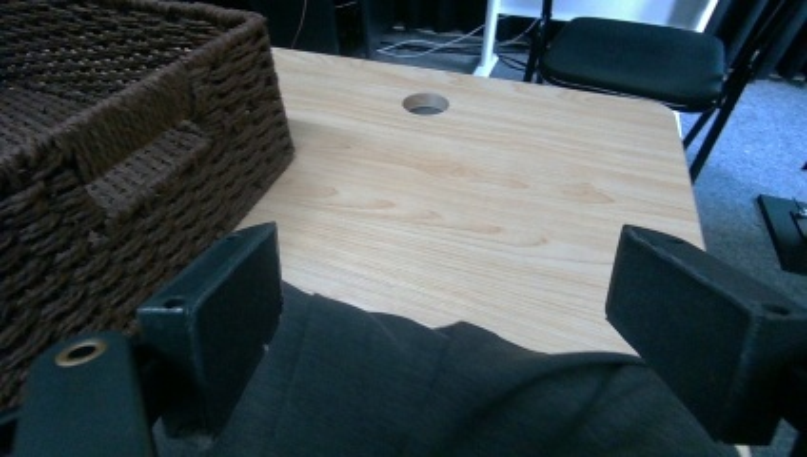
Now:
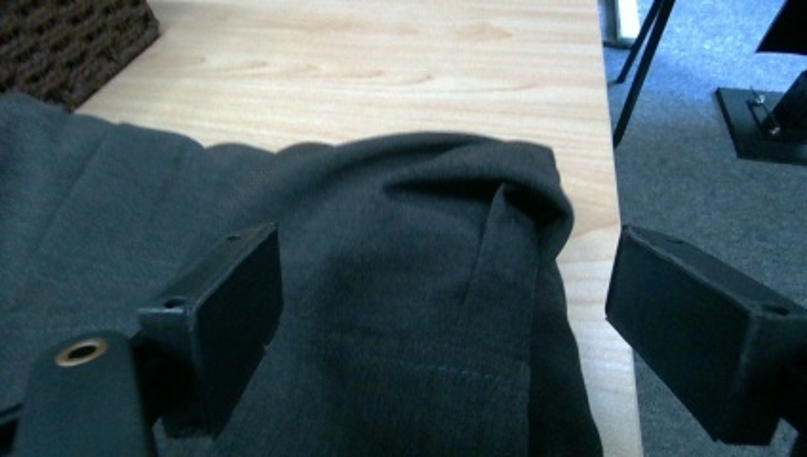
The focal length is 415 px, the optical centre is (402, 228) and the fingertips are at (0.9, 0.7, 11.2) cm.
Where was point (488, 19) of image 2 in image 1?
[589, 180]
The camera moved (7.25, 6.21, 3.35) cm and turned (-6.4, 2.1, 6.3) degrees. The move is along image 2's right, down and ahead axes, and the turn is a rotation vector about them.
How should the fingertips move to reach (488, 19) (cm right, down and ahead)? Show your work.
Match in image 1: (589, 180)
Lens distortion: small
Without the rotation = (589, 180) rotated by (6.4, -2.1, -6.3) degrees = (566, 114)
Parallax in y = 114 - 19 = 95 px
Pixels from centre = 114 - 228 = -114 px
Depth = (focal length * move down - pixels from centre * move ahead) / parallax = (415 * 6.21 - (-114) * 3.35) / 95 = (2577.15 - (-381.9)) / 95 = 2959.05 / 95 = 31.1 cm
Right of the camera = (x - centre x) * depth / focal length = (488 - 402) * 31.1 / 415 = 6.4 cm
Down from the camera = (y - centre y) * depth / focal length = (19 - 228) * 31.1 / 415 = -15.7 cm
Offset = (right, down, depth) - fingertips = (6.4, -15.7, 31.1) - (0.9, 0.7, 11.2) = (5.5, -16.4, 19.9) cm
Is that point where the fingertips would close? no
